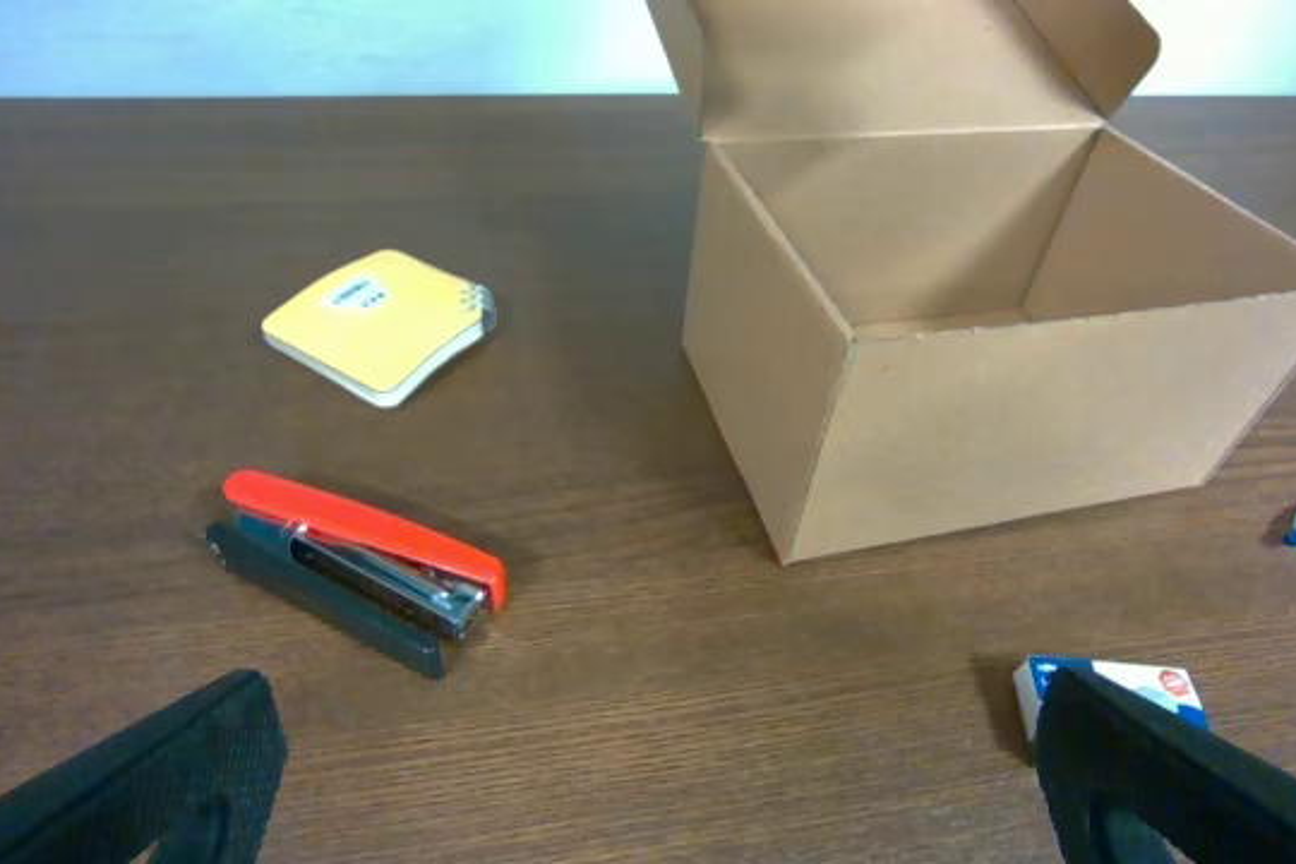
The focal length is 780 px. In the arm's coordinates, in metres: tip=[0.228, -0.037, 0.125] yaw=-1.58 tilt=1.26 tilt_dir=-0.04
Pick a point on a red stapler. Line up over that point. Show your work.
Red stapler: at (387, 577)
Where the gripper would land: below the image
Gap right in the image ≈ -0.080 m
Gap up in the image ≈ 0.101 m
Image right, in the arm's axes = (cos(yaw), sin(yaw)) = (cos(-1.58), sin(-1.58)) = (-0.009, -1.000)
Image up, in the arm's axes = (-sin(yaw), cos(yaw)) = (1.000, -0.009)
Move = gap right × image right + gap up × image up = -0.080 × (-0.009, -1.000) + 0.101 × (1.000, -0.009) = (0.102, 0.079) m
Target = tip + move = (0.228, -0.037) + (0.102, 0.079) = (0.330, 0.042) m
Distance to move = √(0.102² + 0.079²) = 0.129 m
Lined up already (within 0.02 m)? 0.129 ≥ 0.02, so no
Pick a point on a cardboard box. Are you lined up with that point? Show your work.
Cardboard box: at (1021, 399)
Where the gripper would land: below the image
Gap right in the image ≈ 0.122 m
Gap up in the image ≈ 0.144 m
Image right, in the arm's axes = (cos(yaw), sin(yaw)) = (cos(-1.58), sin(-1.58)) = (-0.009, -1.000)
Image up, in the arm's axes = (-sin(yaw), cos(yaw)) = (1.000, -0.009)
Move = gap right × image right + gap up × image up = 0.122 × (-0.009, -1.000) + 0.144 × (1.000, -0.009) = (0.143, -0.123) m
Target = tip + move = (0.228, -0.037) + (0.143, -0.123) = (0.371, -0.160) m
Distance to move = √(0.143² + (-0.123)²) = 0.189 m
Lined up (within 0.02 m)? 0.189 ≥ 0.02, so no
